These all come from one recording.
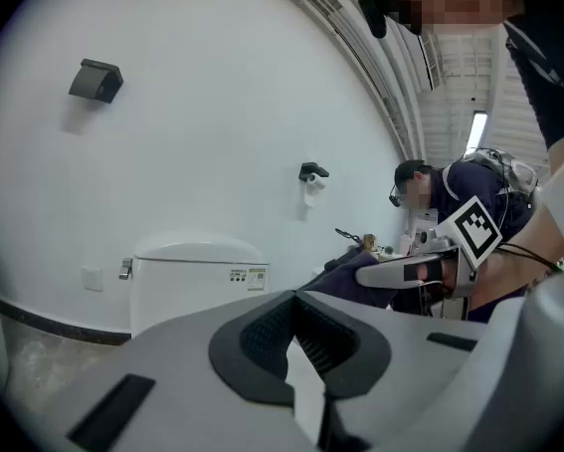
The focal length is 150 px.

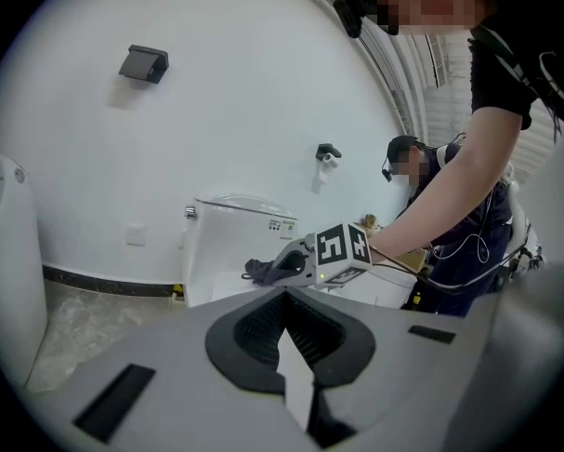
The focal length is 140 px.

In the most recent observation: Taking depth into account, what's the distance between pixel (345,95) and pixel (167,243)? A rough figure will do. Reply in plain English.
Between pixel (345,95) and pixel (167,243), the distance is 166cm.
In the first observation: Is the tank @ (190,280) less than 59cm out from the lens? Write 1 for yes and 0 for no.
1
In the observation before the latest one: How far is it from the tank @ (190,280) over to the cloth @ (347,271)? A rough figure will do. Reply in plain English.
The Euclidean distance from the tank @ (190,280) to the cloth @ (347,271) measures 35cm.
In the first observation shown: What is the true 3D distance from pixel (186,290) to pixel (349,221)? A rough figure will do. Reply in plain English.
Between pixel (186,290) and pixel (349,221), the distance is 130cm.
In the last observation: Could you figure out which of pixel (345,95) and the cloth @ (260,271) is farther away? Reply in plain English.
Between pixel (345,95) and the cloth @ (260,271), the greater distance from the camera belongs to pixel (345,95).
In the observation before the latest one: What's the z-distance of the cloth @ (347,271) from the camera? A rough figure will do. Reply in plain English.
The camera is separated from the cloth @ (347,271) by 18cm.
